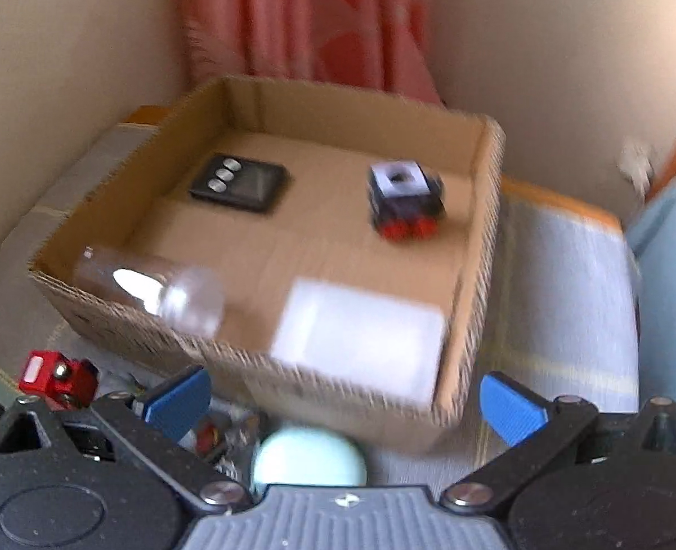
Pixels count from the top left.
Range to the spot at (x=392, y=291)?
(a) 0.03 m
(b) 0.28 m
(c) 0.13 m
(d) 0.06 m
(b) 0.28 m
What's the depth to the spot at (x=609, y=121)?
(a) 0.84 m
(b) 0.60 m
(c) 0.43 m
(a) 0.84 m
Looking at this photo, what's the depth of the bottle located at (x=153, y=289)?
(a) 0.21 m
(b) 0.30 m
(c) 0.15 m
(a) 0.21 m
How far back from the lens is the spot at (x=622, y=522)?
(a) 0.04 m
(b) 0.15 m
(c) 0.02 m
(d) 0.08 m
(a) 0.04 m
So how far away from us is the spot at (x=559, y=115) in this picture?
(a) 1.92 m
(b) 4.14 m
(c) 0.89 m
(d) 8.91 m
(c) 0.89 m
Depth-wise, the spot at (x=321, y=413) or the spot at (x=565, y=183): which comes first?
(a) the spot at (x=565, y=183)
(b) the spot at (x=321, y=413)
(b) the spot at (x=321, y=413)
